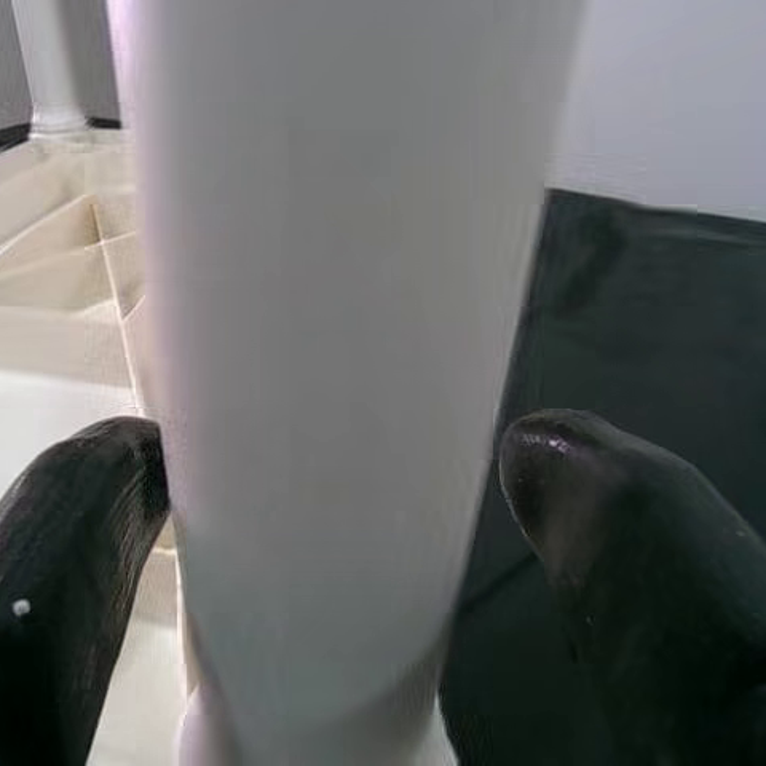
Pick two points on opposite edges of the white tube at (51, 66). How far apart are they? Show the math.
Physical size ≈ 3.6 cm
Opposite edges: (26, 70), (72, 63)
Size in the image = sqrt((72 - 26)^2 + (70 - 63)^2) = 47 px
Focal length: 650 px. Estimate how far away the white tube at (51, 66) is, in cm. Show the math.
Depth = focal length * physical size / size in the image = 650 * 3.6 / 47 = 49.8 cm
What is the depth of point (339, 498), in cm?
6.3
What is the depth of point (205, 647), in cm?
8.0
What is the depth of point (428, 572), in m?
0.072
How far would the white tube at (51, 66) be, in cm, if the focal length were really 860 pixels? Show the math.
Depth = focal length * physical size / size in the image = 860 * 3.6 / 47 = 65.9 cm
